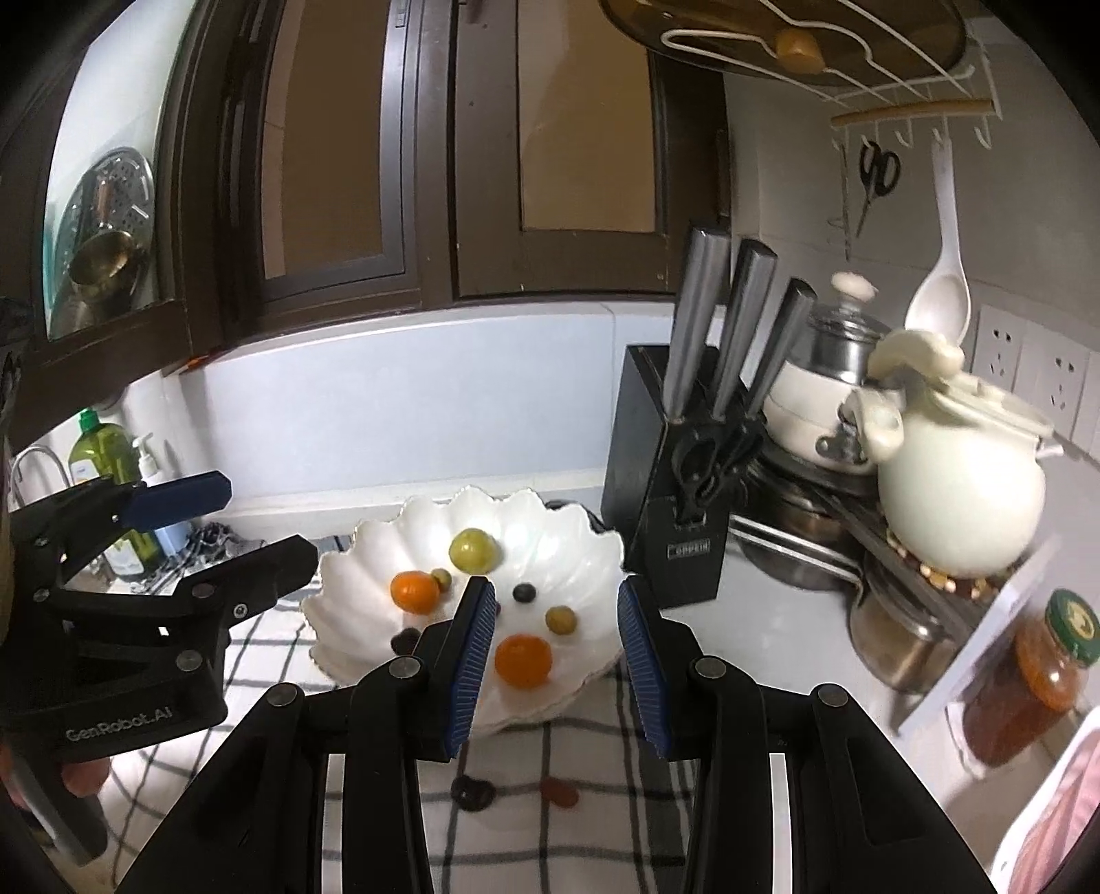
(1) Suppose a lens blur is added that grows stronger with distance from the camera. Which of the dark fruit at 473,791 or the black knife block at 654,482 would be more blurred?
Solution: the black knife block
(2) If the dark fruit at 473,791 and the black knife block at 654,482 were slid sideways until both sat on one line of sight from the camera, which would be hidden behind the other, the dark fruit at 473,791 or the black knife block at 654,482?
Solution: the black knife block
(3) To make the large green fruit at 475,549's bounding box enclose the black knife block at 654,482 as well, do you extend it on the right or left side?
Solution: right
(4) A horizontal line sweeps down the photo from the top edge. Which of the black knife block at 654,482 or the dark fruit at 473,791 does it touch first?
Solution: the black knife block
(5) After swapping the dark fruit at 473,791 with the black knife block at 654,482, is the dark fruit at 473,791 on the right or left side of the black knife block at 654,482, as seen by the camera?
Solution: right
